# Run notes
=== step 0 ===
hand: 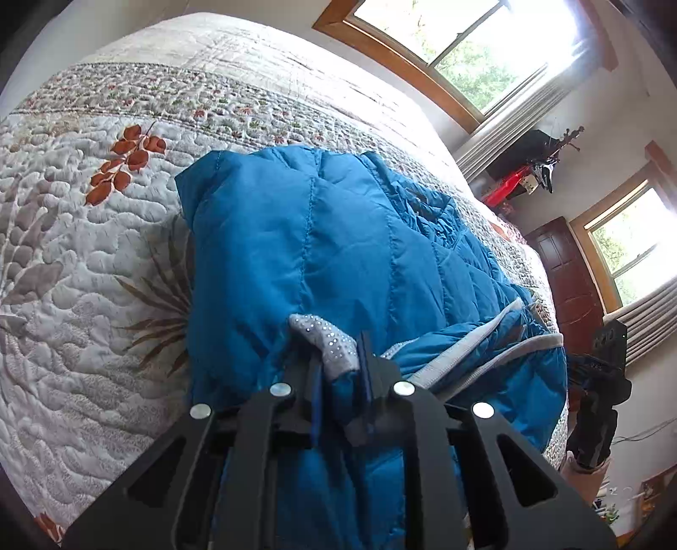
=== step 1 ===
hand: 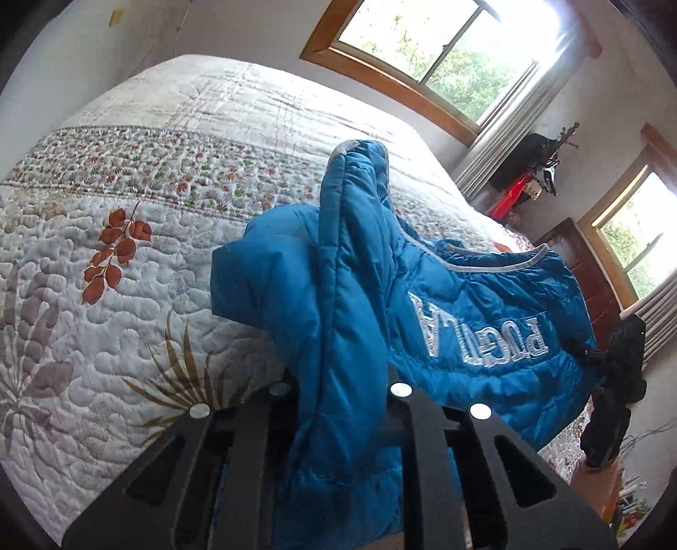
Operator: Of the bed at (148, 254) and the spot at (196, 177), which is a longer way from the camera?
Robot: The spot at (196, 177).
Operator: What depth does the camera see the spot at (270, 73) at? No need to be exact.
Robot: Approx. 636 mm.
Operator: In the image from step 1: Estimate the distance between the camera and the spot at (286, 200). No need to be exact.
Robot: Approx. 294 mm.
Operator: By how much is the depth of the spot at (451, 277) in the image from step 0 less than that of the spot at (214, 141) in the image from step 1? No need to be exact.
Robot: 82 mm.
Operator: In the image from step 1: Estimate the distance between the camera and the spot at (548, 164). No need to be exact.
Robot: Approx. 1551 mm.
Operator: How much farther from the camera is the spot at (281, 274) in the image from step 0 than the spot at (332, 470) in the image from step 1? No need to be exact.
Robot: 58 mm.
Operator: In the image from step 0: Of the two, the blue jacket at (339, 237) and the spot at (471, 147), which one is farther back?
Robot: The spot at (471, 147).
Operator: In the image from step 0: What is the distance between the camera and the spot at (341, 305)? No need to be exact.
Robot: Approx. 141 mm.
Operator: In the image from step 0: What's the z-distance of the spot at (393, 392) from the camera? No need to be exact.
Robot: Approx. 75 mm.
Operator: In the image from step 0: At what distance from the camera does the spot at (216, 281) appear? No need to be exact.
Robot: Approx. 109 mm.
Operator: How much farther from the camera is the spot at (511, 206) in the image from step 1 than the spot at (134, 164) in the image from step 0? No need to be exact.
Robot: 1851 mm.
